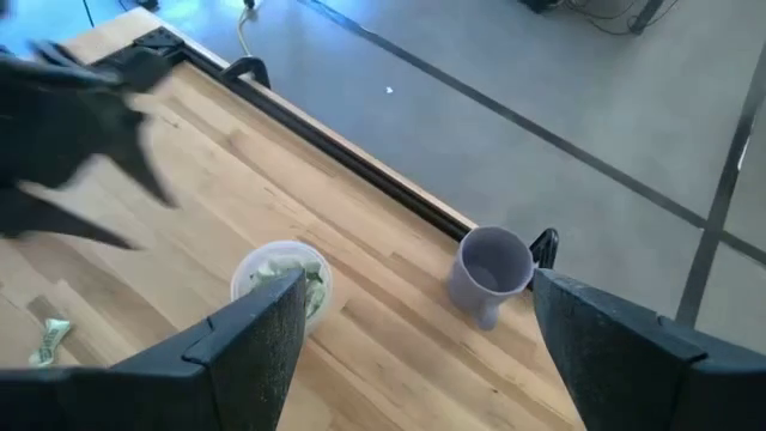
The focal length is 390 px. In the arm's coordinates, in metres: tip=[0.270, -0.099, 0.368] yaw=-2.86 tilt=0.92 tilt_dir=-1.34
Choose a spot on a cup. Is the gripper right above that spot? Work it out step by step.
Cup: pixel (493, 268)
Going straight down, the gripper lands at: (376, 414)
Offset right in the picture ≈ 0.145 m
Offset up in the picture ≈ 0.166 m
Picture right, in the arm's axes = (cos(yaw), sin(yaw)) = (cos(-2.86), sin(-2.86)) = (-0.961, -0.278)
Picture up, in the arm's axes = (-sin(yaw), cos(yaw)) = (0.278, -0.961)
Move = offset right × picture right + offset up × picture up = 0.145 × (-0.961, -0.278) + 0.166 × (0.278, -0.961) = (-0.093, -0.200) m
New position = tip + move = (0.270, -0.099) + (-0.093, -0.200) = (0.177, -0.299) m
Distance to move = √((-0.093)² + (-0.200)²) = 0.221 m
Lined up (within 0.02 m)? 0.221 ≥ 0.02, so no
